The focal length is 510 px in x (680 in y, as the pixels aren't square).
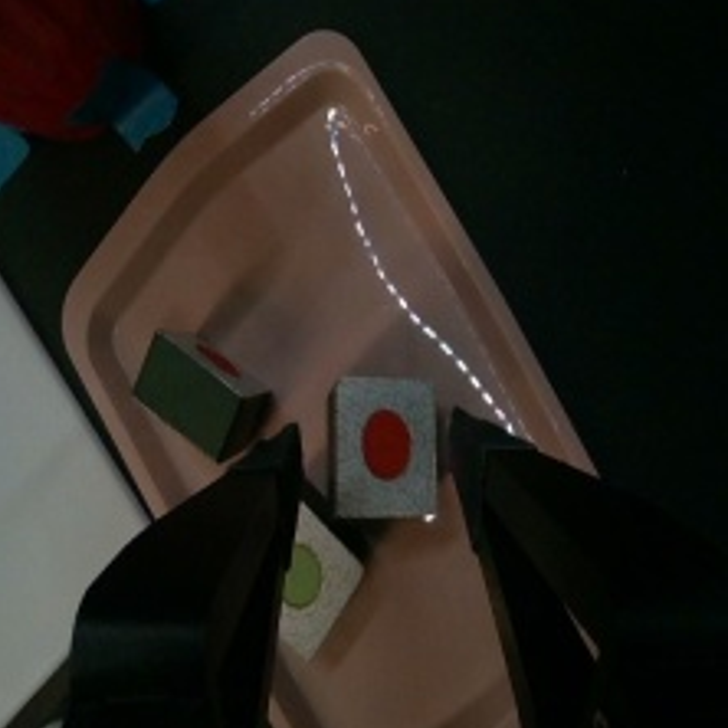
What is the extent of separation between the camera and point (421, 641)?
0.206 metres

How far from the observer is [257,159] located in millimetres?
209

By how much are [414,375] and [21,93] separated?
15.7 cm

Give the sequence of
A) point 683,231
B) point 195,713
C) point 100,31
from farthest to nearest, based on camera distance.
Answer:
point 683,231, point 100,31, point 195,713

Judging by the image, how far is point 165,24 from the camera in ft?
0.703

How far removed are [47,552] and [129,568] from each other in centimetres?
16.7

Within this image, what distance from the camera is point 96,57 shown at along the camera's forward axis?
0.589 feet

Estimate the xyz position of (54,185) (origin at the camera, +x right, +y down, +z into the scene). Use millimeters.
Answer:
(-131, -57, 213)

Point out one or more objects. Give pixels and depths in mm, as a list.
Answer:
- pink tray (424, 277): 208 mm

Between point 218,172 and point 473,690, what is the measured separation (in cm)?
18.7

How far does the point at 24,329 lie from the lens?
21.1 cm

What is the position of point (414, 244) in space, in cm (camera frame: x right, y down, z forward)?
(2.0, -3.6, 20.8)

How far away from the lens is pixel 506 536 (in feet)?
0.394

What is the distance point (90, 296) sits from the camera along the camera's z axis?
0.666 ft

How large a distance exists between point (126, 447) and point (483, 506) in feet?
0.482

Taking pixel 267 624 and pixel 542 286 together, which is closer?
pixel 267 624

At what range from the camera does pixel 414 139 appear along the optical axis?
8.27 inches

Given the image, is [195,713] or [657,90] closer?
[195,713]
